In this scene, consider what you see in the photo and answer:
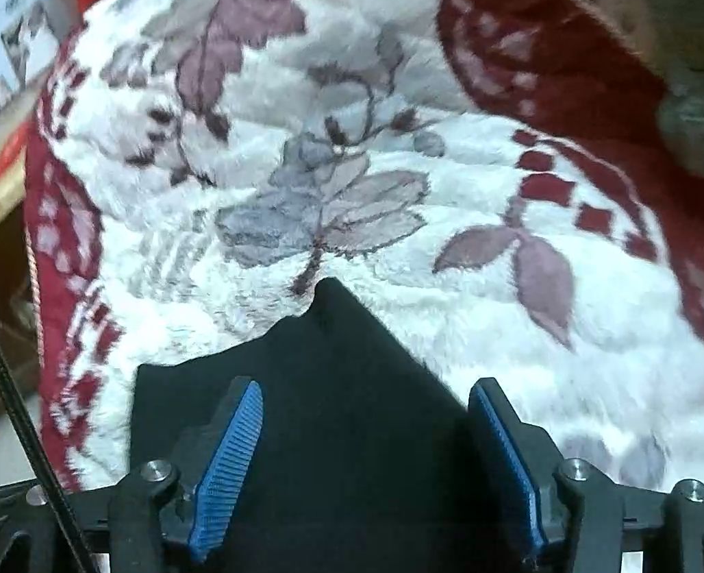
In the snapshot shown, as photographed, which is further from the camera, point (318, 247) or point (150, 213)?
point (150, 213)

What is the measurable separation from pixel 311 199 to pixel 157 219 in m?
0.122

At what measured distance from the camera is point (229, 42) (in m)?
0.262

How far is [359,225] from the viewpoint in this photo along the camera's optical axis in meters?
0.221

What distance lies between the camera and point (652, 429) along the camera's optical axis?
124 mm

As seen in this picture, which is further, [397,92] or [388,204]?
[397,92]

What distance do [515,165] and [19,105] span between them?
6.078 ft

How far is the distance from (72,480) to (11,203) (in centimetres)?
45.5

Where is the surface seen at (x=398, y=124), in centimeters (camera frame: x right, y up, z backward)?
(3.2, 11.1, -27.4)

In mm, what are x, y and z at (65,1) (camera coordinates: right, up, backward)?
(-1138, 1114, -1085)

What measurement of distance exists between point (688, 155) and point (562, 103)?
96mm

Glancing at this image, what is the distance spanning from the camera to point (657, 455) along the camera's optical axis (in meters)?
0.118

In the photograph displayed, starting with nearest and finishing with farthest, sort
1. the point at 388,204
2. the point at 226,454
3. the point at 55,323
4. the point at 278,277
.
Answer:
1. the point at 226,454
2. the point at 278,277
3. the point at 388,204
4. the point at 55,323

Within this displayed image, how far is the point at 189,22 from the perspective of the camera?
0.270 metres

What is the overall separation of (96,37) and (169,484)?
440 millimetres

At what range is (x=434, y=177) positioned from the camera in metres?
0.237

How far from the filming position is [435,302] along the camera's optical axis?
18.3cm

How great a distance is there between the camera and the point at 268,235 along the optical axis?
0.233 metres

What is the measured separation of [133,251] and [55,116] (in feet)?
0.533

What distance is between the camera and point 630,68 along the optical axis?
21.9 cm

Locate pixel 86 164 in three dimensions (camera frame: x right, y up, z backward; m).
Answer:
(-0.207, 0.094, -0.272)

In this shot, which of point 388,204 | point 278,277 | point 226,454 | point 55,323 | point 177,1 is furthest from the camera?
point 177,1

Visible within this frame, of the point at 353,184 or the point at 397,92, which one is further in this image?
the point at 397,92
